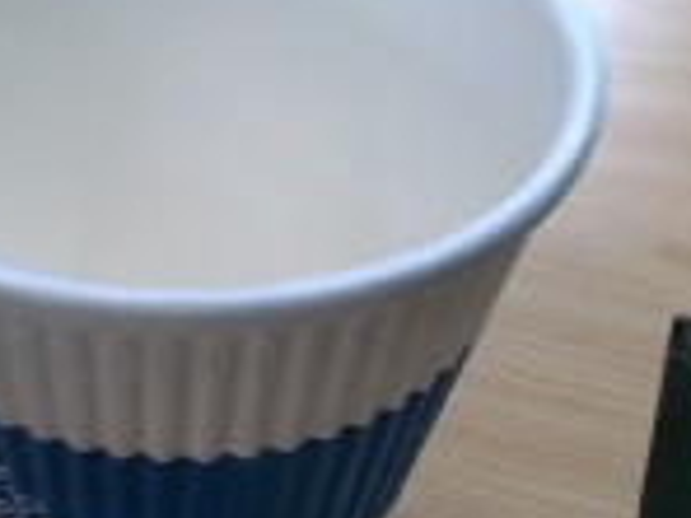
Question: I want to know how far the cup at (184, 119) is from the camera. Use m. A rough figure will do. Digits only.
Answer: 0.14

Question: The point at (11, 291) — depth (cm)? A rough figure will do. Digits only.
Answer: 7

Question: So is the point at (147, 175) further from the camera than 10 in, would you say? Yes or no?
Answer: No

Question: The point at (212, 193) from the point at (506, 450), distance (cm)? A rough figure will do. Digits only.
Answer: 7

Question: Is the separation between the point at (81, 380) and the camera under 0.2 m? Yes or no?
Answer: Yes

